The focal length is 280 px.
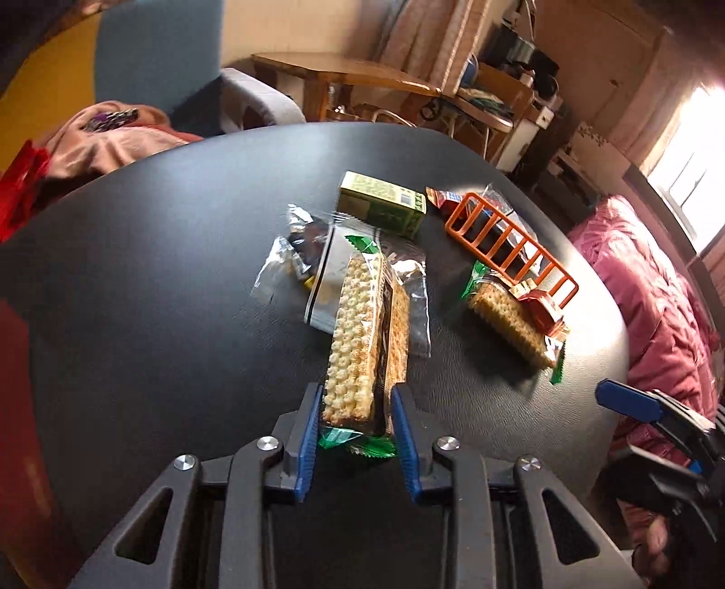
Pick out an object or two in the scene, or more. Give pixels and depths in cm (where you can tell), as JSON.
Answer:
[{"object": "cracker sandwich pack", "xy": [363, 335], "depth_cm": 12.3}, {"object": "wooden desk", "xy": [340, 76]}, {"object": "black table", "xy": [159, 294], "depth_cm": 15.6}, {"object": "pink bed", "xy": [657, 294]}]

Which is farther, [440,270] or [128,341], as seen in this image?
[440,270]

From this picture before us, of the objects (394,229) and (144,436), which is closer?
(144,436)

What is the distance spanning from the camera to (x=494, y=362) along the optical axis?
0.633 ft

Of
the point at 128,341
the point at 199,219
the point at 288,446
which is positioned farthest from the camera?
the point at 199,219

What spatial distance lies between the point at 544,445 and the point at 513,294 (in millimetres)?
125

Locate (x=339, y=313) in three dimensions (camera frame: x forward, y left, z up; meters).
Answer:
(0.136, 0.008, 0.002)

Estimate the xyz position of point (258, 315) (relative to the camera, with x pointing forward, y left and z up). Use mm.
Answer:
(168, 62, 1)

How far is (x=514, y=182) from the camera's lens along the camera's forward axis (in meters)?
1.813

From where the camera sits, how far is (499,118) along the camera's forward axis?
40.89 inches

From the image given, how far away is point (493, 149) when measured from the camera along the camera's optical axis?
142.4 centimetres

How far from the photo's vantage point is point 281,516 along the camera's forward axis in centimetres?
11.2

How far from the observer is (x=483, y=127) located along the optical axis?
1.298m

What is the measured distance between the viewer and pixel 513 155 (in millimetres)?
1520

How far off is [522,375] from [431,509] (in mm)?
129

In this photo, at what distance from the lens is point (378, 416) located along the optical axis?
10.9cm

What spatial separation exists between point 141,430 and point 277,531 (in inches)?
3.67

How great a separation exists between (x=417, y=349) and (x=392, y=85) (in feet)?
2.791
